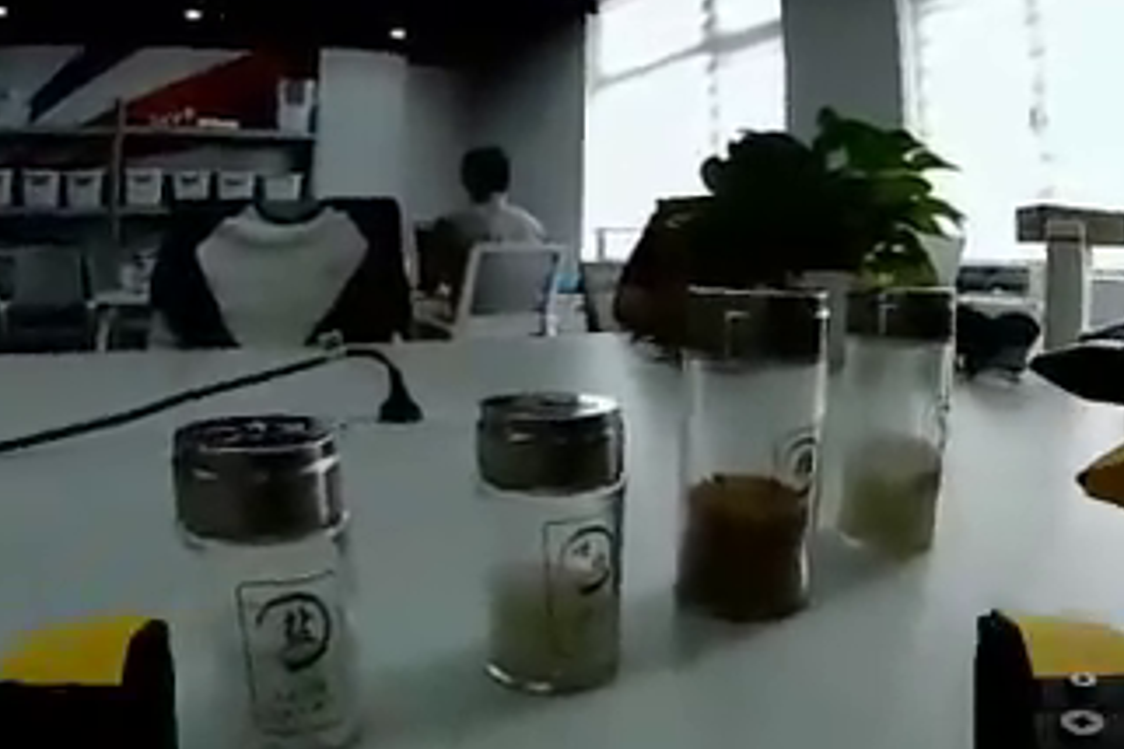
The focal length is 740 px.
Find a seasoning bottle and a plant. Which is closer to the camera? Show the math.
Seasoning bottle: pixel (551, 449), depth: about 20.4 cm
Plant: pixel (831, 204), depth: about 95.4 cm
Comparison: 20.4 < 95.4
Answer: seasoning bottle
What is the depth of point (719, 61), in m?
3.518
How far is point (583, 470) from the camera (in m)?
0.206
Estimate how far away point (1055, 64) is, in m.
2.027
